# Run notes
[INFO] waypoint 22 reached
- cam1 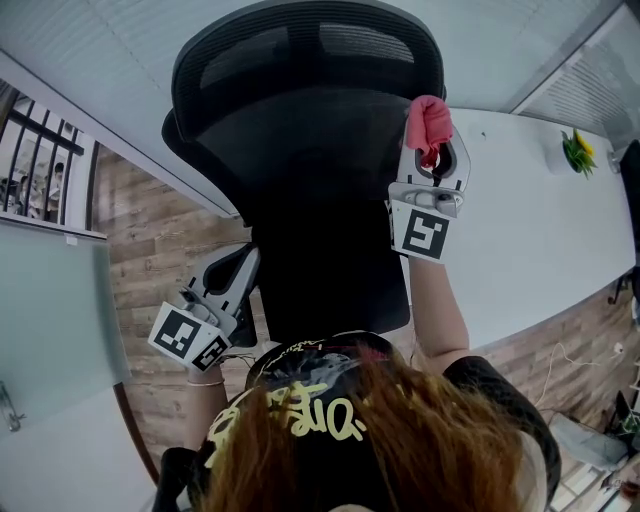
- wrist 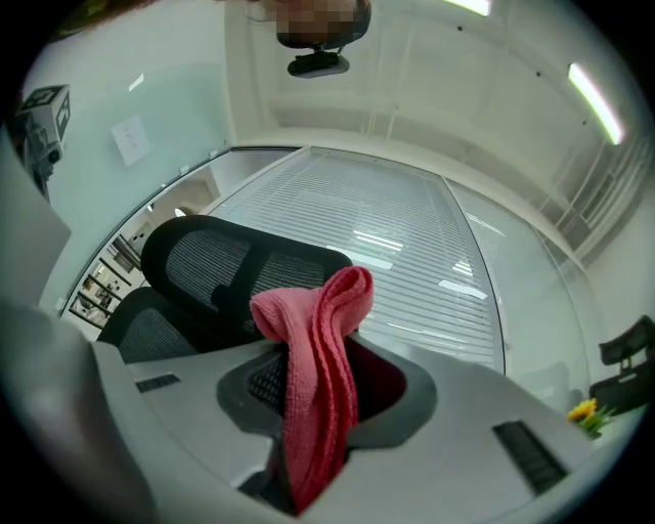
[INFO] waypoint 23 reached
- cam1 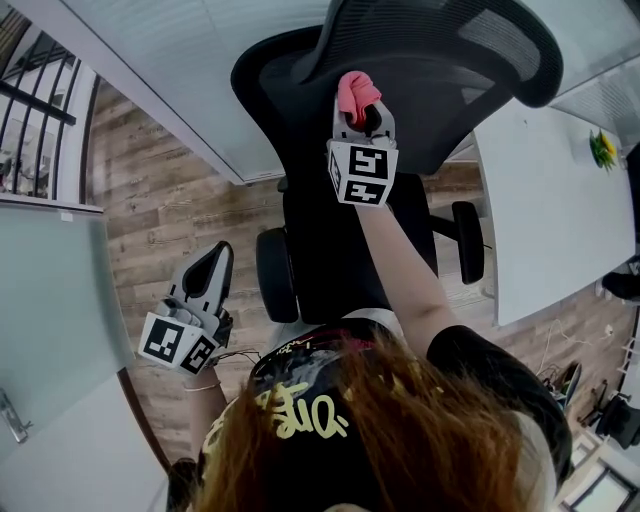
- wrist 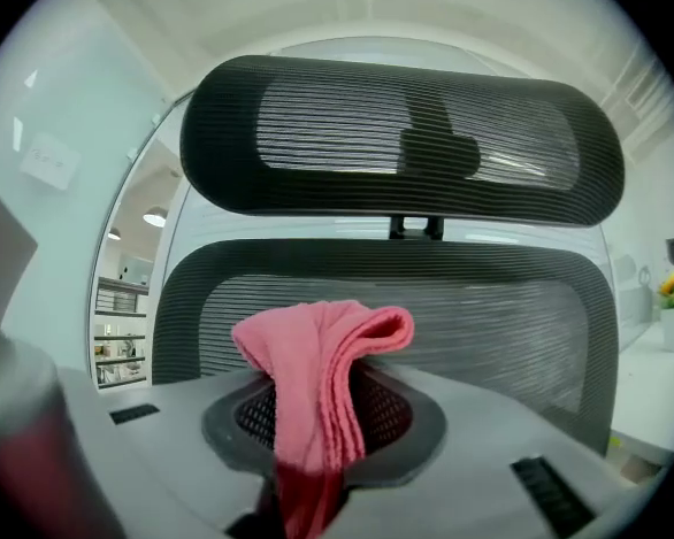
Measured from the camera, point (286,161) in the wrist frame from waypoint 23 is 10 cm away.
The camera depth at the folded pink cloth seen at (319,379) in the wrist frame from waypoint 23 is 7 cm.
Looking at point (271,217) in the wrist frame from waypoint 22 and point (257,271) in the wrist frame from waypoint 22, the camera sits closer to point (257,271) in the wrist frame from waypoint 22.
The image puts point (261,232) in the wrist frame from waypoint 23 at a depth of 28 cm.
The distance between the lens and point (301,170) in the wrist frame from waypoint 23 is 11 cm.
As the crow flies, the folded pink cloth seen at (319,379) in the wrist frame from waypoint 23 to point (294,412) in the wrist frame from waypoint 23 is 2 cm.
